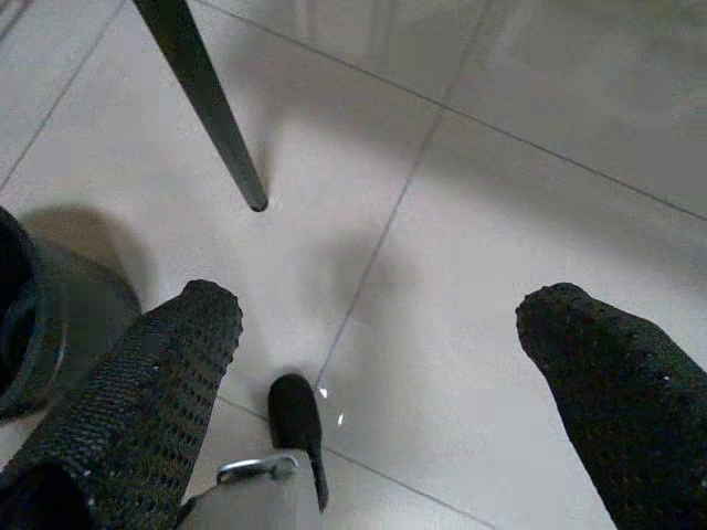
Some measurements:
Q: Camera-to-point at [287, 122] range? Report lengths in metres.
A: It's roughly 0.685 m from the lens.
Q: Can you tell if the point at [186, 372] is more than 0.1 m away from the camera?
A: no
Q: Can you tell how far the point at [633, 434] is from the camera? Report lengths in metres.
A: About 0.067 m.
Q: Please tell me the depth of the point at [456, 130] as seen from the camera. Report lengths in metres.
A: I'd say 0.699 m.
